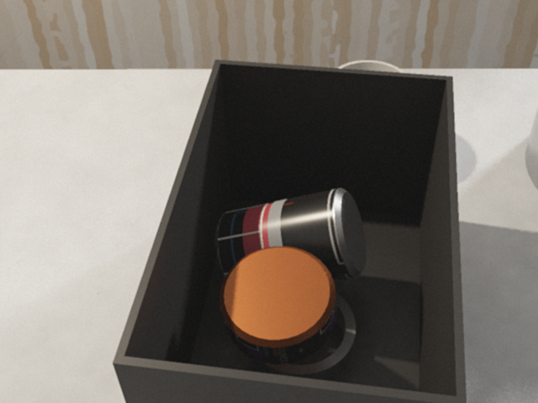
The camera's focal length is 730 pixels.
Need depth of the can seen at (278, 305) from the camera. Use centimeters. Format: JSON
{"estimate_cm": 52.1}
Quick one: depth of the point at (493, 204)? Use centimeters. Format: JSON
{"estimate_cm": 73.2}
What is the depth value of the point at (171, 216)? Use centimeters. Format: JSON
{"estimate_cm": 50.4}
